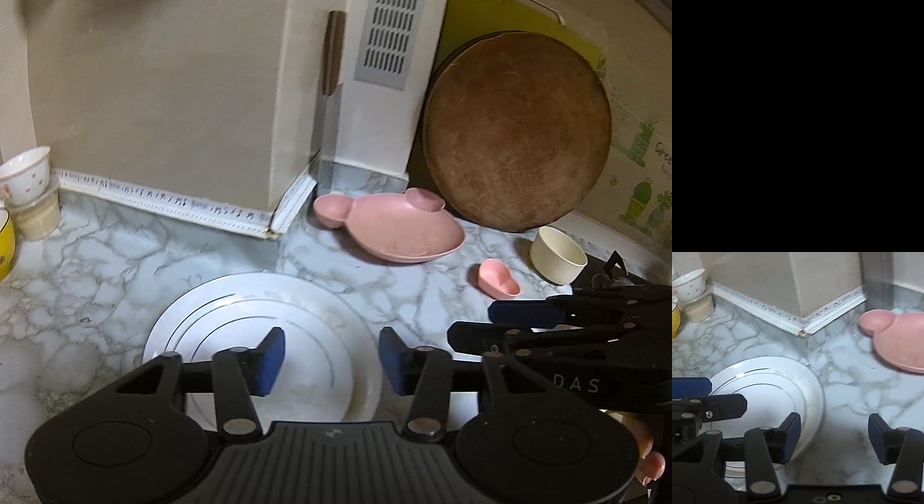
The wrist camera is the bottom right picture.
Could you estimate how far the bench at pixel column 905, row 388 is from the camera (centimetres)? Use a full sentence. Seen from the camera, the bench at pixel column 905, row 388 lies at a depth of 32.0 centimetres.
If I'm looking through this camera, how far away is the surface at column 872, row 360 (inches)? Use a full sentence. The distance between the lens and the surface at column 872, row 360 is 14.8 inches.
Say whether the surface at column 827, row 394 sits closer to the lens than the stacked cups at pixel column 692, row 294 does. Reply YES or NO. YES.
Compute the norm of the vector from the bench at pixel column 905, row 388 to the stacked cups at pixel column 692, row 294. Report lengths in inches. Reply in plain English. Straight-line distance, the bench at pixel column 905, row 388 to the stacked cups at pixel column 692, row 294: 21.4 inches.
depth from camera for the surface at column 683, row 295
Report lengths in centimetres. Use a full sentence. From where the picture was taken, the surface at column 683, row 295 is about 55.0 centimetres away.
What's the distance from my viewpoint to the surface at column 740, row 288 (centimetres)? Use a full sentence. The z-distance from the camera to the surface at column 740, row 288 is 49.4 centimetres.
